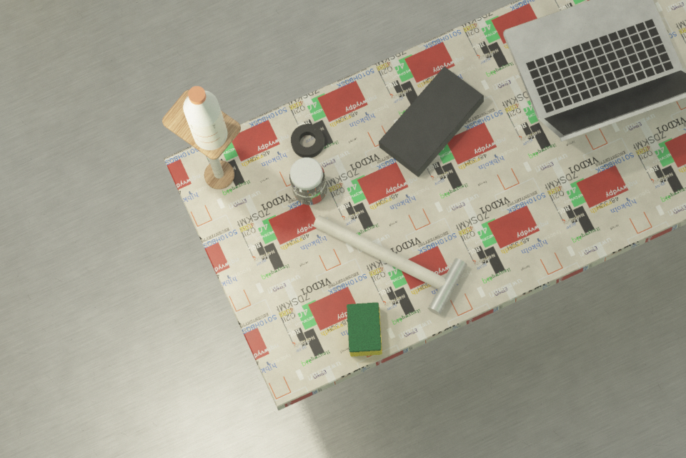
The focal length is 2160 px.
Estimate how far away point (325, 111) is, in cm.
421.8
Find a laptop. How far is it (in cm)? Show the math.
Position in the image: (596, 64)
Edges: (525, 88), (669, 37)
Size in the image = sqrt((669 - 525)^2 + (88 - 37)^2) = 153 px
Real size ≈ 30.0 cm
Depth = focal length * real size / size in the image = 2160 * 30.0 / 153 = 423.5 cm
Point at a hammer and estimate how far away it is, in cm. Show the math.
Position in the image: (400, 262)
Edges: (318, 215), (453, 289)
Size in the image = sqrt((453 - 318)^2 + (289 - 215)^2) = 154 px
Real size ≈ 29.7 cm
Depth = focal length * real size / size in the image = 2160 * 29.7 / 154 = 416.6 cm
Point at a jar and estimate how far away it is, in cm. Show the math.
Position in the image: (308, 181)
Edges: (291, 185), (325, 176)
Size in the image = sqrt((325 - 291)^2 + (185 - 176)^2) = 35 px
Real size ≈ 6.6 cm
Depth = focal length * real size / size in the image = 2160 * 6.6 / 35 = 407.3 cm
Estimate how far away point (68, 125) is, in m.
5.067
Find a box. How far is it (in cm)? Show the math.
Position in the image: (431, 121)
Edges: (397, 160), (464, 82)
Size in the image = sqrt((464 - 397)^2 + (160 - 82)^2) = 103 px
Real size ≈ 20.5 cm
Depth = focal length * real size / size in the image = 2160 * 20.5 / 103 = 429.9 cm
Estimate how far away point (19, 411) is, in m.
4.858
